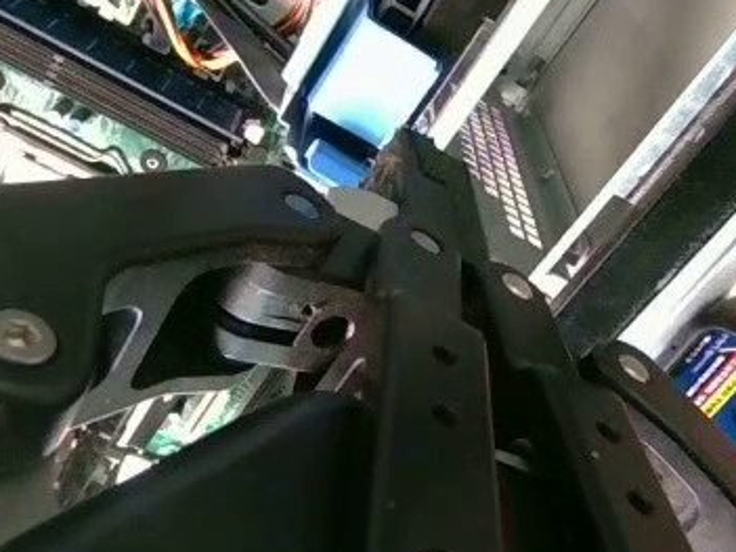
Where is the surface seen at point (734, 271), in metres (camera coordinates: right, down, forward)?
(0.179, -0.002, 0.405)

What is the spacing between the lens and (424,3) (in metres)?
0.189

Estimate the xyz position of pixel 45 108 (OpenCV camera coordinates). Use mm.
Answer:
(-138, -72, 349)

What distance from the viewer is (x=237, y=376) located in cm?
11.1

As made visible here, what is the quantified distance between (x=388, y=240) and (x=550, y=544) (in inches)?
1.92

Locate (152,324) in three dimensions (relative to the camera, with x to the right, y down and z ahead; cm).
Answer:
(-2.6, 0.6, 10.0)

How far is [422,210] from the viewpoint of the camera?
13.2 cm

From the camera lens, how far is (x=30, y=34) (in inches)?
12.22

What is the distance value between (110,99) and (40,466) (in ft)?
0.958

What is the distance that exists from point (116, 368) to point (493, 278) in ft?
0.192

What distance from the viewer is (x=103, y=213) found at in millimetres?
93

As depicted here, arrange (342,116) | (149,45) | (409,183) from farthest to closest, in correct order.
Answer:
(149,45) → (342,116) → (409,183)

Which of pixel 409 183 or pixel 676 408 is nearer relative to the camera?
pixel 676 408

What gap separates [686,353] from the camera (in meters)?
0.416

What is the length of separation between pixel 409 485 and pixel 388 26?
0.140m

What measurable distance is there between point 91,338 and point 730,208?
16.0 cm

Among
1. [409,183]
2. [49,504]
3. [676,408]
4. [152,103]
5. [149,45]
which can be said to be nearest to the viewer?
[49,504]

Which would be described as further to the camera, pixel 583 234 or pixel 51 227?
pixel 583 234

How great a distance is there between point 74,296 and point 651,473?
0.063 metres

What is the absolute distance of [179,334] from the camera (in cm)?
10.9

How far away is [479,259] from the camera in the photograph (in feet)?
0.428

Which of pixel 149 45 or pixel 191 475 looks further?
pixel 149 45

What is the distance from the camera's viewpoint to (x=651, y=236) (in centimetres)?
19.6
